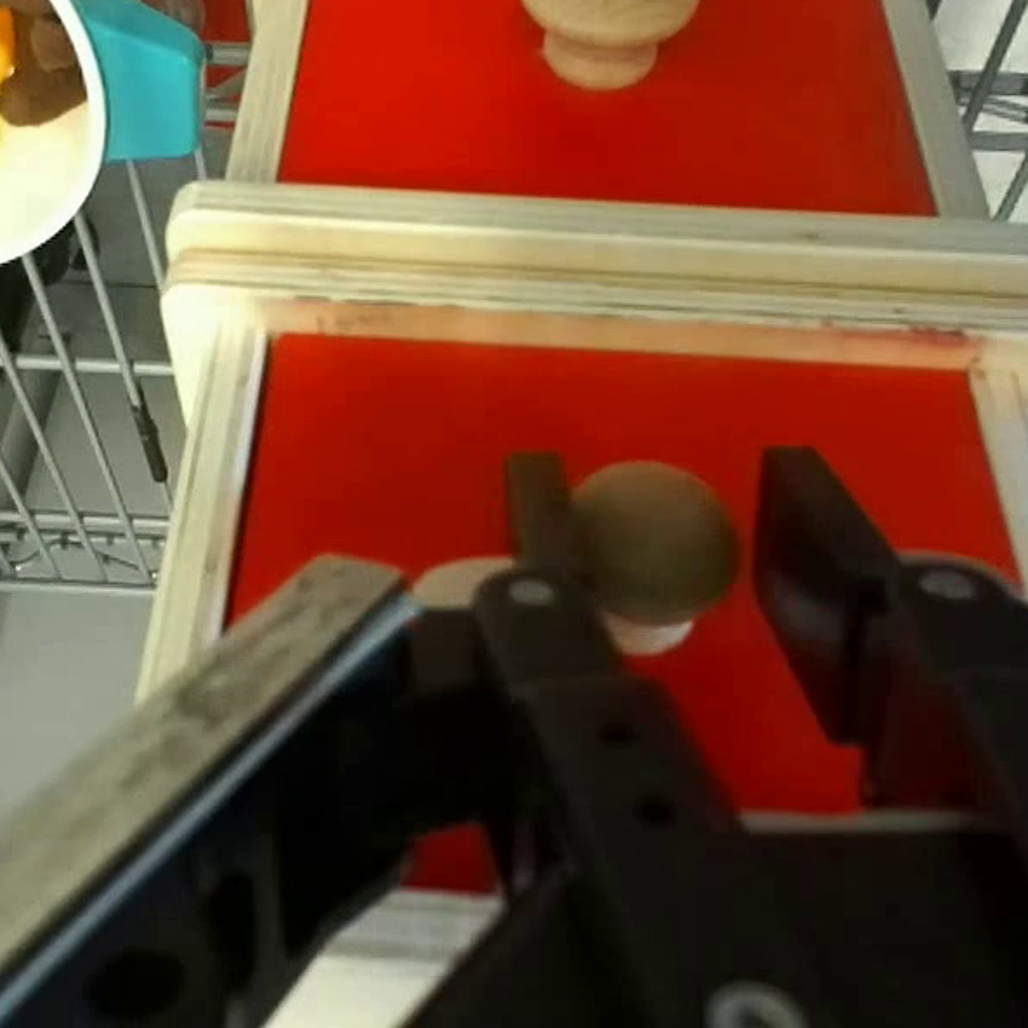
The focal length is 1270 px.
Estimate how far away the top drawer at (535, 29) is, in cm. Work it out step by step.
Real span ≈ 13.1 cm
Opposite edges: (258, 16), (937, 50)
Span in the image = √((937 − 258)² + (50 − 16)²) = 680 px
Distance = focal length × real span / span in the image = 1270 × 13.1 / 680 = 24.5 cm
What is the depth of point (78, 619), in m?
1.134
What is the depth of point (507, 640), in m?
0.117
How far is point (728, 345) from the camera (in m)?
0.203
